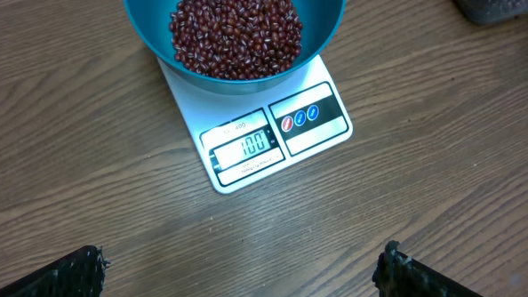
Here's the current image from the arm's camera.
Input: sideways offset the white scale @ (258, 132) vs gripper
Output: Right: 1.3 centimetres.
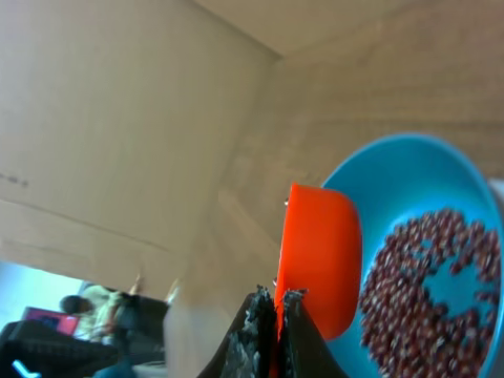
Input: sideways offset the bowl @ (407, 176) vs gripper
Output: Right: 8.4 centimetres.
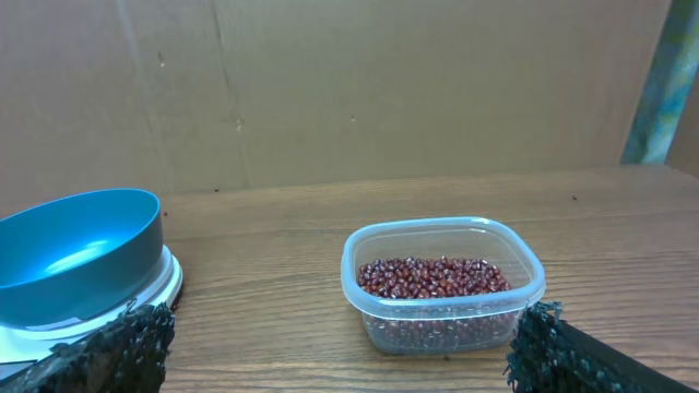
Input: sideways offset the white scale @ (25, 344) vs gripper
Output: Left: 28.0 centimetres.
